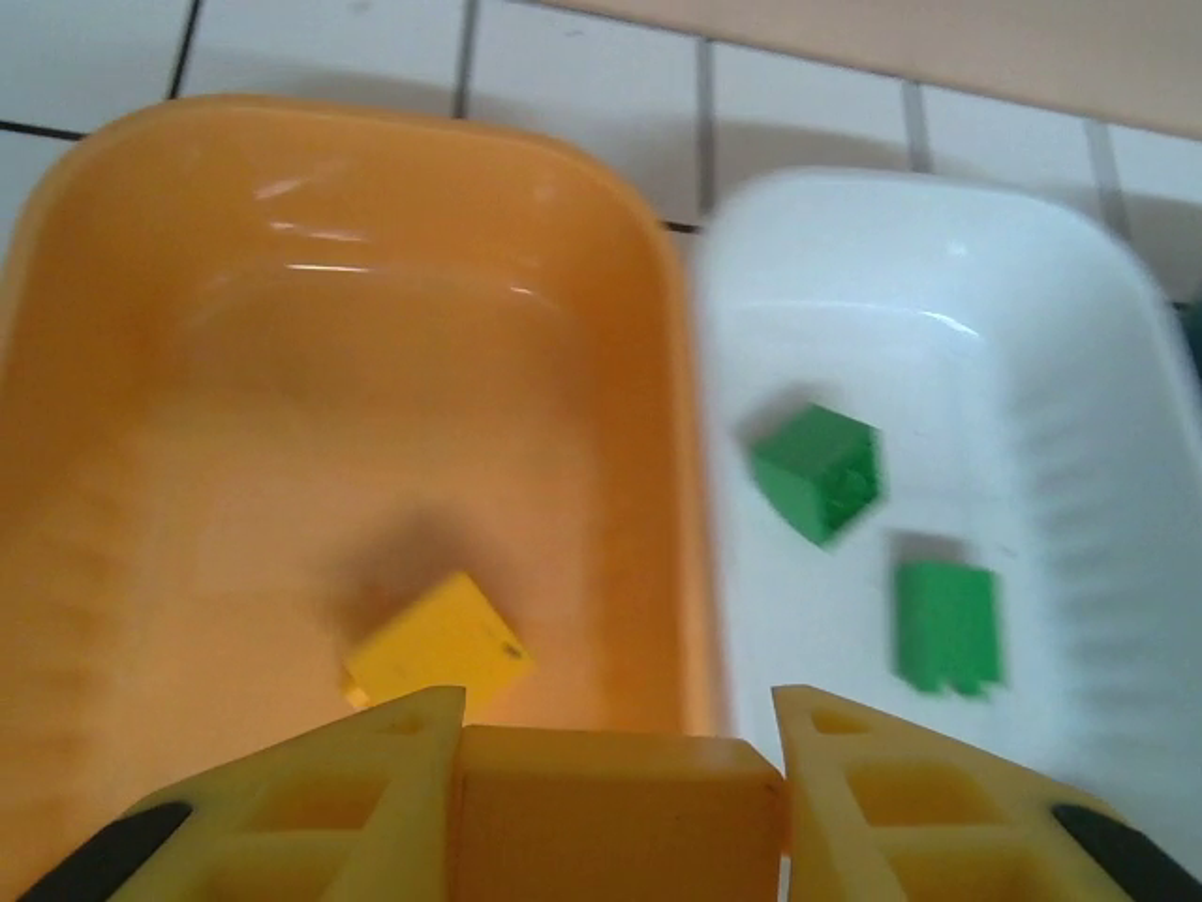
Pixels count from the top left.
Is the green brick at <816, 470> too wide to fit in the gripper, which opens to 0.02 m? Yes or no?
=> Yes
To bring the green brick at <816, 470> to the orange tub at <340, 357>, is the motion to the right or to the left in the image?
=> Left
